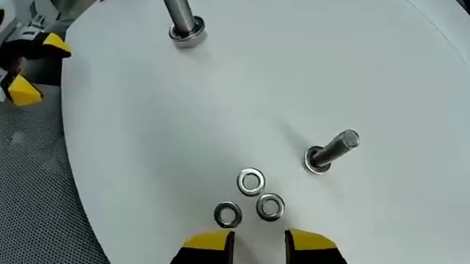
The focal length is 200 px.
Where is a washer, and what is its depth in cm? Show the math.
Pixel: (248, 172)
Opposite edges: (251, 168), (251, 196)
Span in pixels = 196 - 168 = 28 px
Actual span ≈ 1.9 cm
Depth = focal length · actual span / span in pixels = 200 · 1.9 / 28 = 13.6 cm
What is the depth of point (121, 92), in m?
0.163
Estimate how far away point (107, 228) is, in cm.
13.0
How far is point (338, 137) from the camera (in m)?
0.085
